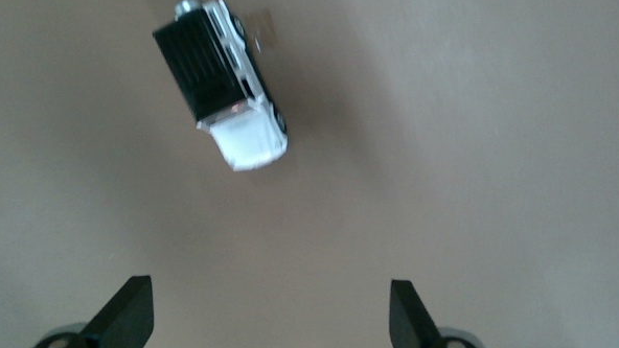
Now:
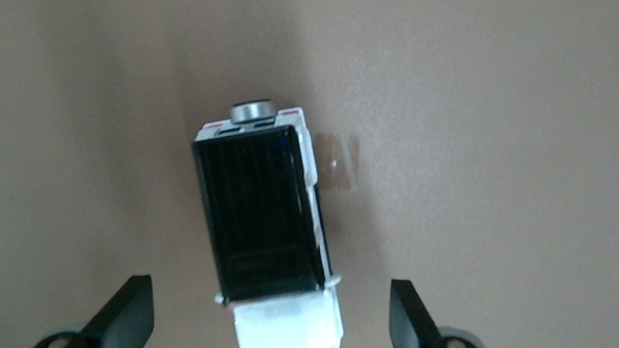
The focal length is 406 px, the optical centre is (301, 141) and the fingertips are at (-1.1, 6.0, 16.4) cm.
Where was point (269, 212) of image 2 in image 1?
[204, 61]
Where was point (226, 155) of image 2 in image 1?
[170, 36]
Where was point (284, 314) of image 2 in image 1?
[240, 127]
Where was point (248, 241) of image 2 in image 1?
[196, 82]
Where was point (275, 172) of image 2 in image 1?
[201, 37]
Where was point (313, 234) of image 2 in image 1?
[234, 71]
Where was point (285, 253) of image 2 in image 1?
[218, 83]
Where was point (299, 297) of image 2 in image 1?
[245, 115]
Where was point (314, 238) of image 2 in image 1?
[234, 73]
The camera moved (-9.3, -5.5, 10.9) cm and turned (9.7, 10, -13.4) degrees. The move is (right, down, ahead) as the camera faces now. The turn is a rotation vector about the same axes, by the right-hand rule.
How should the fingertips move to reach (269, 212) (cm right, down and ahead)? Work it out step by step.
Match in image 1: (204, 61)
Lens distortion: small
Corrected for the turn = (204, 61) rotated by (-9.7, -10, 13.4) degrees = (143, 99)
Shift in x = 143 - 269 = -126 px
Pixels from centre = 143 - 301 = -158 px
Depth = (focal length * move right - pixels from centre * move ahead) / shift = (406 * (-9.3) - (-158) * 10.9) / (-126) = (-3775.8 - (-1722.2)) / (-126) = -2053.6 / (-126) = 16.3 cm
Right of the camera = (x - centre x) * depth / focal length = (269 - 301) * 16.3 / 406 = -1.3 cm
Down from the camera = (y - centre y) * depth / focal length = (212 - 141) * 16.3 / 406 = 2.9 cm
From the fingertips = (right, down, depth) - fingertips = (-1.3, 2.9, 16.3) - (-1.1, 6.0, 16.4) = (-0.2, -3.1, -0.1) cm
Between the fingers? no
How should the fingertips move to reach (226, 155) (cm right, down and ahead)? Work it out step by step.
Match in image 1: (170, 36)
Lens distortion: small
Corrected for the turn = (170, 36) rotated by (-9.7, -10, 13.4) degrees = (115, 65)
Shift in x = 115 - 226 = -111 px
Pixels from centre = 115 - 301 = -186 px
Depth = (focal length * move right - pixels from centre * move ahead) / shift = (406 * (-9.3) - (-186) * 10.9) / (-111) = (-3775.8 - (-2027.4)) / (-111) = -1748.4 / (-111) = 15.8 cm
Right of the camera = (x - centre x) * depth / focal length = (226 - 301) * 15.8 / 406 = -2.9 cm
Down from the camera = (y - centre y) * depth / focal length = (155 - 141) * 15.8 / 406 = 0.5 cm
From the fingertips = (right, down, depth) - fingertips = (-2.9, 0.5, 15.8) - (-1.1, 6.0, 16.4) = (-1.8, -5.5, -0.6) cm
Between the fingers? no
